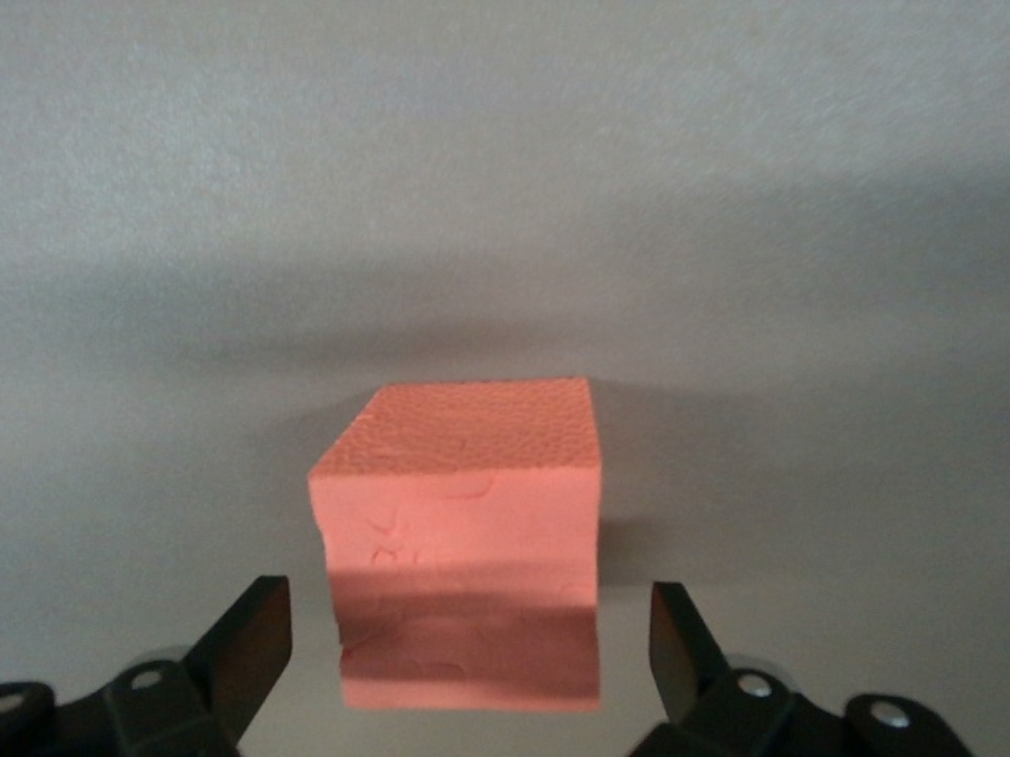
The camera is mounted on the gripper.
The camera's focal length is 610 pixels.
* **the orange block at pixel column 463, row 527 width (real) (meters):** 0.05
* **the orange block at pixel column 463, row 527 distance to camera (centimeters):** 12
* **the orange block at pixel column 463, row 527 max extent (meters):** 0.08
